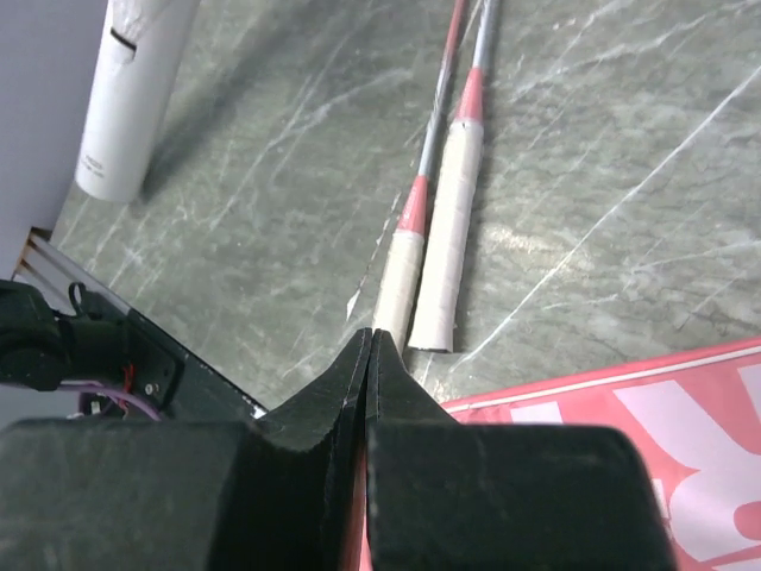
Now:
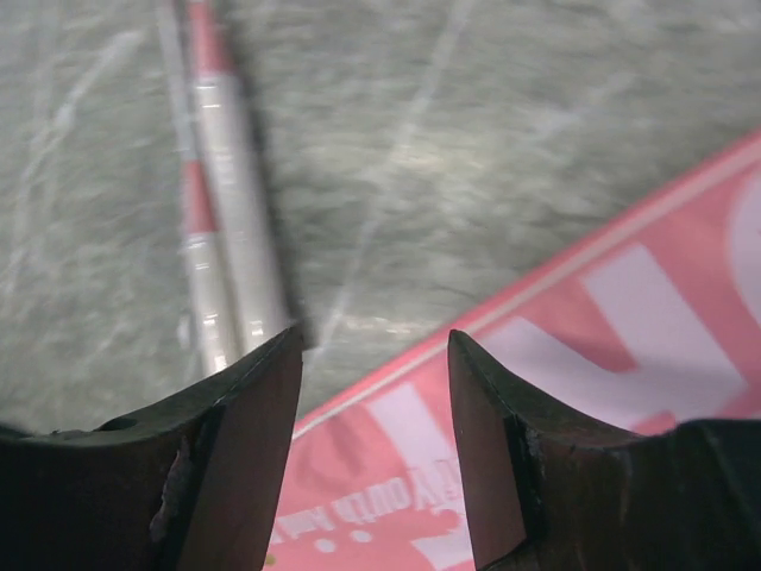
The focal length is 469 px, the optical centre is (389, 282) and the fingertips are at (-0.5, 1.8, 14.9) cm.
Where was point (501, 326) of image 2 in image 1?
[653, 382]
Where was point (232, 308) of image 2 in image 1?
[413, 298]
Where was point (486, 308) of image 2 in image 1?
[642, 365]
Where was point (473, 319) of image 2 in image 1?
[629, 370]
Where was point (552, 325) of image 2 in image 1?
[700, 395]
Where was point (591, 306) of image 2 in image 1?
[742, 391]
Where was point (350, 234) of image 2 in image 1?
[531, 273]
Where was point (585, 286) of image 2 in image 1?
[740, 374]
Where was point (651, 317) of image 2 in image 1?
out of view
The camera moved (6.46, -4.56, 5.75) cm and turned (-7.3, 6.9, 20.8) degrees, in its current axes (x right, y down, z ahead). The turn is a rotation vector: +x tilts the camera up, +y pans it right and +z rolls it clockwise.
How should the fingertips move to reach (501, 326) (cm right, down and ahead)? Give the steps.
In image 1: (653, 382)
Lens distortion: small
Corrected for the turn = (653, 382) rotated by (7.3, -6.9, -20.8) degrees = (589, 235)
Shift in y = 235 - 326 = -91 px
Pixels from centre = 235 - 282 = -47 px
Depth = (focal length * move down - pixels from centre * move ahead) / shift = (469 * (-4.56) - (-47) * 5.75) / (-91) = (-2138.64 - (-270.25)) / (-91) = -1868.39 / (-91) = 20.5 cm
Right of the camera = (x - centre x) * depth / focal length = (501 - 389) * 20.5 / 469 = 4.9 cm
Down from the camera = (y - centre y) * depth / focal length = (326 - 282) * 20.5 / 469 = 1.9 cm
From the fingertips = (right, down, depth) - fingertips = (4.9, 1.9, 20.5) - (-0.5, 1.8, 14.9) = (5.4, 0.1, 5.6) cm
Between the fingers? no
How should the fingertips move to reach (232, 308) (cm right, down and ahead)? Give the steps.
In image 1: (413, 298)
Lens distortion: small
Corrected for the turn = (413, 298) rotated by (7.3, -6.9, -20.8) degrees = (351, 240)
Shift in x = 351 - 232 = 119 px
Pixels from centre = 351 - 389 = -38 px
Depth = (focal length * move right - pixels from centre * move ahead) / shift = (469 * 6.46 - (-38) * 5.75) / 119 = (3029.74 - (-218.5)) / 119 = 3248.24 / 119 = 27.3 cm
Right of the camera = (x - centre x) * depth / focal length = (232 - 389) * 27.3 / 469 = -9.1 cm
Down from the camera = (y - centre y) * depth / focal length = (308 - 282) * 27.3 / 469 = 1.5 cm
From the fingertips = (right, down, depth) - fingertips = (-9.1, 1.5, 27.3) - (-0.5, 1.8, 14.9) = (-8.6, -0.3, 12.4) cm
Between the fingers? no
